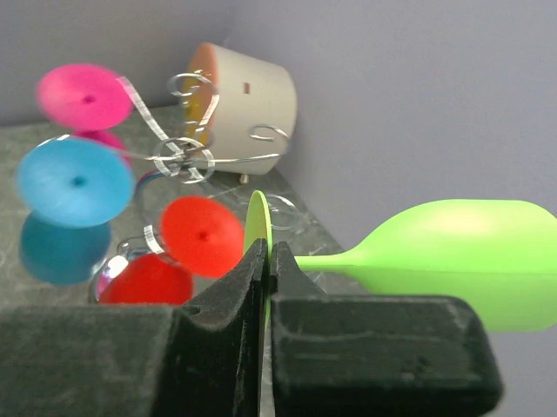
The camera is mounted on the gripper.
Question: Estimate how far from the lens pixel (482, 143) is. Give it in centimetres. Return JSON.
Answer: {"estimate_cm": 54.0}

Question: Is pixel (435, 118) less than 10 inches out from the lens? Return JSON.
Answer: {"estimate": false}

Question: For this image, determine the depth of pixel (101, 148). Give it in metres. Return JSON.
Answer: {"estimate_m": 0.278}

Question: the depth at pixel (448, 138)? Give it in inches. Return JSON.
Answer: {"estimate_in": 22.6}

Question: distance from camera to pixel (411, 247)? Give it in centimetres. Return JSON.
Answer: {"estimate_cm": 17.9}

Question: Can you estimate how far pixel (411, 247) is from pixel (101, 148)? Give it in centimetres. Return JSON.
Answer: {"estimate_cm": 24.7}

